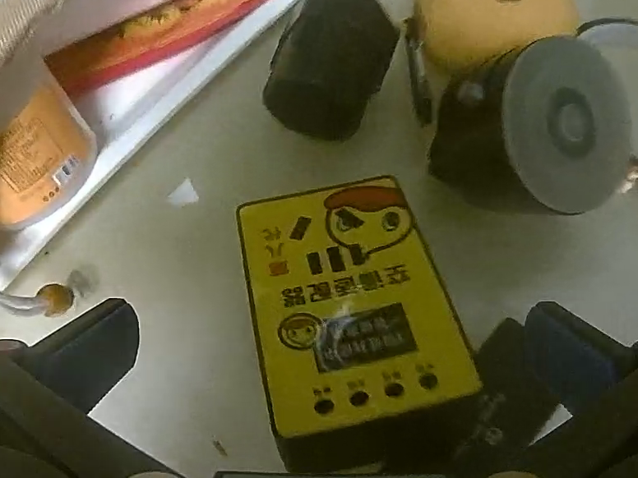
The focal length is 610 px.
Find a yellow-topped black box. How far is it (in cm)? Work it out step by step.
Position in the image: (350, 305)
Opposite edges: (256, 353), (457, 314)
Apparent size = √((457 - 256)² + (353 - 314)²) = 205 px
True size ≈ 5.4 cm
Depth = focal length · true size / apparent size = 610 · 5.4 / 205 = 16.1 cm
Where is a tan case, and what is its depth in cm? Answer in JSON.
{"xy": [490, 2], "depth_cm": 22.5}
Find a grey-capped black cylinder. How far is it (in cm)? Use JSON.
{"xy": [535, 137], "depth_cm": 18.0}
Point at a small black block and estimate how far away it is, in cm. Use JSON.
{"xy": [510, 420], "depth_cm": 16.8}
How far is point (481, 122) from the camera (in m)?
0.186
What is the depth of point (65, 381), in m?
0.102
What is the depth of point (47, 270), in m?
0.210
